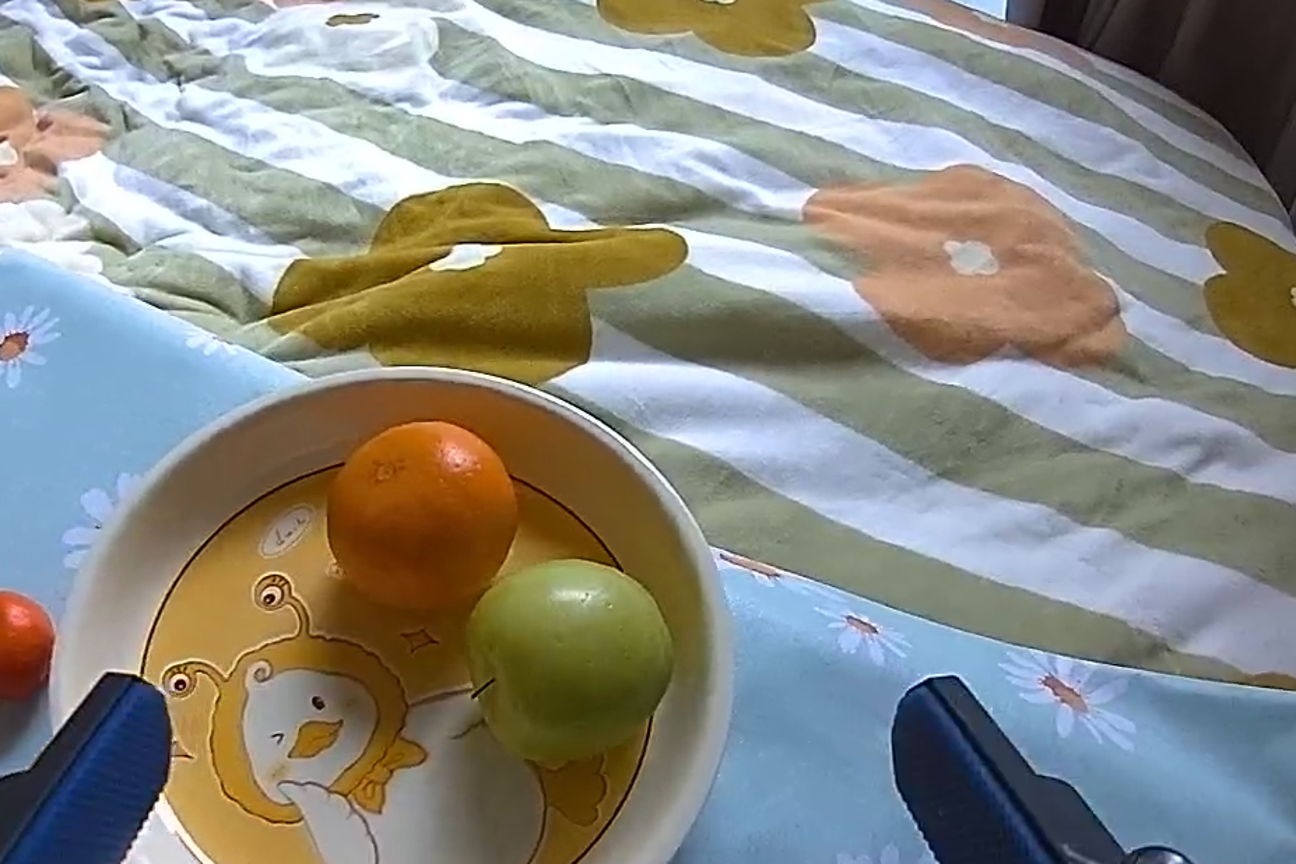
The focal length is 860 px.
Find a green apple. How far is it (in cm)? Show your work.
Position in the image: (569, 657)
Opposite edges: (476, 679), (672, 637)
Apparent span = sqrt((672 - 476)**2 + (679 - 637)**2) = 200 px
Physical span ~ 5.3 cm
Depth = focal length * physical span / apparent span = 860 * 5.3 / 200 = 22.8 cm
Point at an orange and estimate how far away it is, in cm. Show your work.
Position in the image: (422, 513)
Opposite edges: (366, 598), (475, 435)
Apparent span = sqrt((475 - 366)**2 + (598 - 435)**2) = 196 px
Physical span ~ 5.8 cm
Depth = focal length * physical span / apparent span = 860 * 5.8 / 196 = 25.4 cm
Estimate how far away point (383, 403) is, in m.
0.293
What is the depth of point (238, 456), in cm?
28.5
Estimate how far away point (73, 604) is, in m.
0.240
